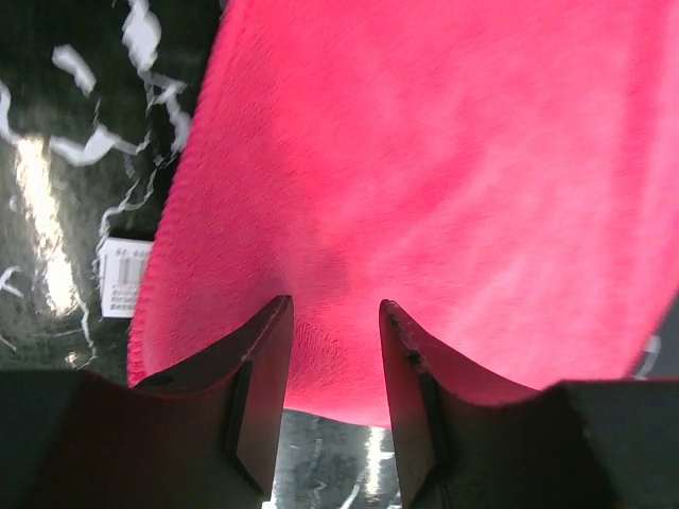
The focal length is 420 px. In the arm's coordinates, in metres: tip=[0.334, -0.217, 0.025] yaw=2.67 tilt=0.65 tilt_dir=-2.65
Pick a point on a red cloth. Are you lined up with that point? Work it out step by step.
Red cloth: at (463, 161)
Spot straight below the gripper: (322, 297)
Offset right in the picture ~ 0.059 m
Offset up in the picture ~ 0.050 m
Picture right, in the arm's axes = (cos(yaw), sin(yaw)) = (cos(2.67), sin(2.67)) = (-0.891, 0.454)
Picture up, in the arm's axes = (-sin(yaw), cos(yaw)) = (-0.454, -0.891)
Move = offset right * picture right + offset up * picture up = 0.059 * (-0.891, 0.454) + 0.050 * (-0.454, -0.891) = (-0.075, -0.018) m
New position = tip + move = (0.334, -0.217) + (-0.075, -0.018) = (0.259, -0.235) m
Length of the move = sqrt((-0.075)**2 + (-0.018)**2) = 0.077 m
Lined up (within 0.02 m)? 0.077 >= 0.02, so no
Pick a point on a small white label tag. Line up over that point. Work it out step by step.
Small white label tag: at (123, 257)
Spot straight below the gripper: (322, 297)
Offset right in the picture ~ -0.066 m
Offset up in the picture ~ 0.024 m
Picture right, in the arm's axes = (cos(yaw), sin(yaw)) = (cos(2.67), sin(2.67)) = (-0.891, 0.454)
Picture up, in the arm's axes = (-sin(yaw), cos(yaw)) = (-0.454, -0.891)
Move = offset right * picture right + offset up * picture up = -0.066 * (-0.891, 0.454) + 0.024 * (-0.454, -0.891) = (0.048, -0.051) m
New position = tip + move = (0.334, -0.217) + (0.048, -0.051) = (0.382, -0.268) m
Length of the move = sqrt(0.048**2 + (-0.051)**2) = 0.070 m
Lined up before moving (within 0.02 m)? 0.070 >= 0.02, so no
